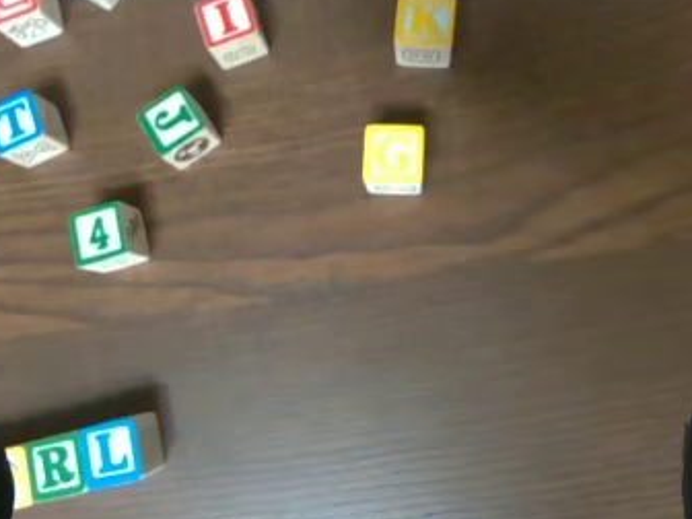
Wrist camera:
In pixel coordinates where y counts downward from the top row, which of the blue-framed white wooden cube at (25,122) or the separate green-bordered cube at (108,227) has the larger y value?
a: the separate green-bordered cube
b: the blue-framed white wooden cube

a

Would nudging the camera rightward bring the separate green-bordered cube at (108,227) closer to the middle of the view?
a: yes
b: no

b

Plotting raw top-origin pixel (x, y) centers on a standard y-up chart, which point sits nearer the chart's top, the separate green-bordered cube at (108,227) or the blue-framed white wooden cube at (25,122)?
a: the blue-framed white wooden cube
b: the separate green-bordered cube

b

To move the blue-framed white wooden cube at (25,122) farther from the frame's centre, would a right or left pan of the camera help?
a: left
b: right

b

